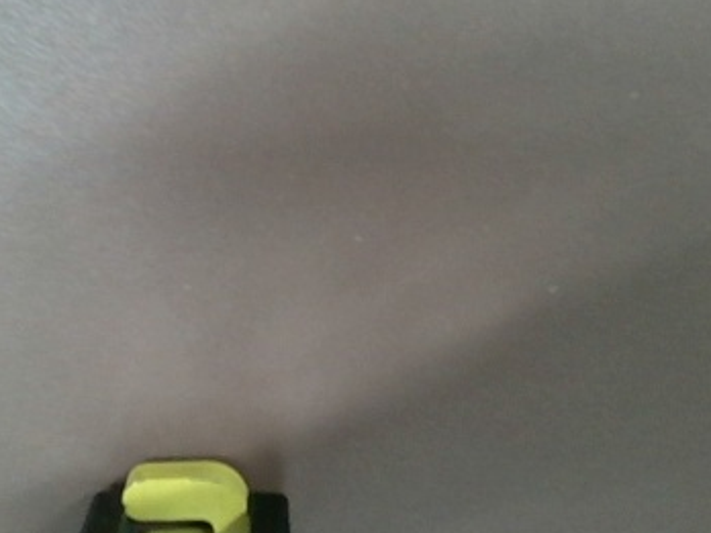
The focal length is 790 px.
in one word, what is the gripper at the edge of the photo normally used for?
grasping
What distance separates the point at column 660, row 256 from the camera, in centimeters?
Around 15.8 cm.
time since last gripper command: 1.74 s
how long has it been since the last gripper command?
1.74 seconds
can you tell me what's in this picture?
a mostly plain, blurry greyish-brown surface with soft shadows and a few pale specks, plus a yellow and black gripper tip poking in at the bottom left.
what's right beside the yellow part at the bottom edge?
there are black parts on both sides of it.
